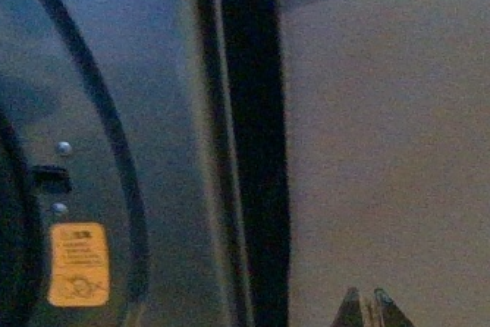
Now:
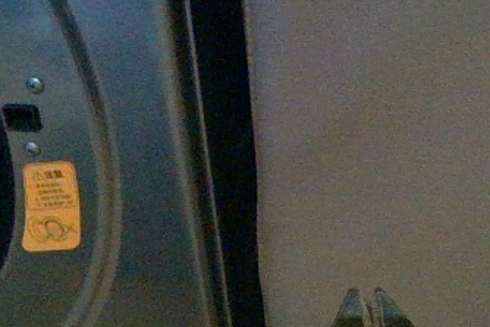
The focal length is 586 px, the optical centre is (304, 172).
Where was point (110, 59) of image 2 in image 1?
[143, 127]
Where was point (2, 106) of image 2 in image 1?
[30, 167]
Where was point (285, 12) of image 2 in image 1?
[326, 81]
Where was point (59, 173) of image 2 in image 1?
[87, 234]
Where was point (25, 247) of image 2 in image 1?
[53, 301]
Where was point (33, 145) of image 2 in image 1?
[61, 206]
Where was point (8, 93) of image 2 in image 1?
[37, 155]
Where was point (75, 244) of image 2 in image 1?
[103, 300]
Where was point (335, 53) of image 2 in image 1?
[377, 124]
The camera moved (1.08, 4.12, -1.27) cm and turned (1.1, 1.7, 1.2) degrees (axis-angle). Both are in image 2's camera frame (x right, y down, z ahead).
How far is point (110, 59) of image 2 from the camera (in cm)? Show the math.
Same point in image 1: (143, 127)
Lens distortion: small
With the camera's turn undone = (143, 127) rotated by (-1.1, -1.7, -1.2) degrees = (124, 142)
Shift in y = 142 - 59 = 83 px
Pixels from centre = 142 - 172 = -30 px
Depth = (focal length × move down - pixels from centre × move ahead) / shift = (586 × 4.12 - (-30) × (-1.27)) / 83 = (2414.32 - 38.1) / 83 = 2376.22 / 83 = 28.6 cm
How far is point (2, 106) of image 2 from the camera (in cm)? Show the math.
Same point in image 1: (30, 167)
Lens distortion: small
With the camera's turn undone = (30, 167) rotated by (-1.1, -1.7, -1.2) degrees = (9, 184)
Shift in y = 184 - 106 = 78 px
Pixels from centre = 184 - 172 = 12 px
Depth = (focal length × move down - pixels from centre × move ahead) / shift = (586 × 4.12 - 12 × (-1.27)) / 78 = (2414.32 - (-15.24)) / 78 = 2429.56 / 78 = 31.1 cm
